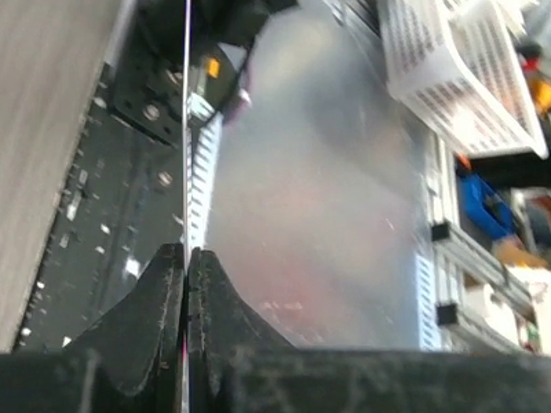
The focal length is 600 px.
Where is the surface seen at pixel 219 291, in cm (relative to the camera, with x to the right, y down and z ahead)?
(-1.0, 1.5, 10.7)

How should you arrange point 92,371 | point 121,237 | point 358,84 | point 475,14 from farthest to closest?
1. point 475,14
2. point 358,84
3. point 121,237
4. point 92,371

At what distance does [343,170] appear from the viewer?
0.699 metres

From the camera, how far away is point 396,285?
2.334 feet

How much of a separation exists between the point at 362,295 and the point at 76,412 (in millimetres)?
630

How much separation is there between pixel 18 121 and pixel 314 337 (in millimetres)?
328

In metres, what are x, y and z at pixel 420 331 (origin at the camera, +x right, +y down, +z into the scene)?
(0.164, 0.144, 0.724)

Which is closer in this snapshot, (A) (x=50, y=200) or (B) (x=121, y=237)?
(A) (x=50, y=200)

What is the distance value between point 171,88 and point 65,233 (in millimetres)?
171

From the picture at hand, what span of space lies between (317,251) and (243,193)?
0.112 m

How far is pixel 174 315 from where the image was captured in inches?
3.72

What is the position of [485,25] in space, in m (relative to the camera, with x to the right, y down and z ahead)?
(0.335, -0.295, 1.005)

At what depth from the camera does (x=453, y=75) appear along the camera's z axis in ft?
2.421

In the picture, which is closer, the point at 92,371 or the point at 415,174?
the point at 92,371

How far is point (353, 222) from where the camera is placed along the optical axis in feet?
2.235

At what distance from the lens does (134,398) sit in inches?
1.74

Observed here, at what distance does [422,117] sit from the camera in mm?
859

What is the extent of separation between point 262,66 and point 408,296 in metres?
0.317

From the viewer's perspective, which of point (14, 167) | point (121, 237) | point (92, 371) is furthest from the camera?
point (121, 237)

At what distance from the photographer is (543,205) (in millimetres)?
3933

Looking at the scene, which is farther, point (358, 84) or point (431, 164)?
point (431, 164)

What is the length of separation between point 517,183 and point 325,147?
317.7 centimetres

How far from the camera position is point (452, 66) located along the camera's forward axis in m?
0.735
